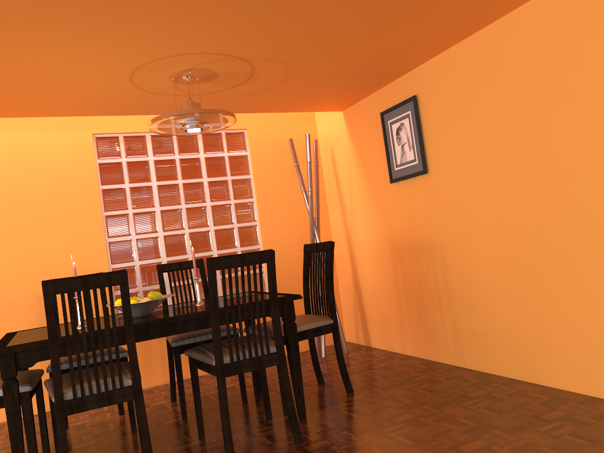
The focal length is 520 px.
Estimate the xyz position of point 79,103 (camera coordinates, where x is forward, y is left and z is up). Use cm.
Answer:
(281, 119, 66)

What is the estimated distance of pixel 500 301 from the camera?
8.57 ft

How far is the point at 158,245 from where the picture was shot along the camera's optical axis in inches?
141

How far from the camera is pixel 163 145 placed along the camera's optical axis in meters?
3.66

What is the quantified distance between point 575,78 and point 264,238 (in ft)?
7.73

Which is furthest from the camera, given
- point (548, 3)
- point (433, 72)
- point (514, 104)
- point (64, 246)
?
point (64, 246)

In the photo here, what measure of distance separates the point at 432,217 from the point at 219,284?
1597mm

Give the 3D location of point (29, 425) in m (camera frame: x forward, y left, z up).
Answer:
(2.07, 1.08, -0.79)

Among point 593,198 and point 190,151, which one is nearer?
point 593,198

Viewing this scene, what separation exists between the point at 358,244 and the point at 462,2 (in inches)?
76.2

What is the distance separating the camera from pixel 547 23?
2.21 meters

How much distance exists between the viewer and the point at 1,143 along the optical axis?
323cm

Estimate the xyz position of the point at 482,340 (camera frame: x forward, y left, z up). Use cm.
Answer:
(276, -95, -60)

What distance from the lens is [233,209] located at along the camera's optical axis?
3.84 metres

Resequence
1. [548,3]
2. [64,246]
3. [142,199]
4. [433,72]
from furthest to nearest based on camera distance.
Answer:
[142,199]
[64,246]
[433,72]
[548,3]

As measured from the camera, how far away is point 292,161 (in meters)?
4.05

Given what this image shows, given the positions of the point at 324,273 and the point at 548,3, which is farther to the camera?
the point at 324,273

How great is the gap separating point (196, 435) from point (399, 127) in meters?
2.04

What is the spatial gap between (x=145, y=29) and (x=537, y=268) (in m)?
1.97

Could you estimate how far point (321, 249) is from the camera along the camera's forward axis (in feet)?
9.33

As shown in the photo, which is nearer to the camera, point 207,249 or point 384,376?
point 384,376

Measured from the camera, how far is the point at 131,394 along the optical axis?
1903 mm

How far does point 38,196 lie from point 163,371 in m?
1.39
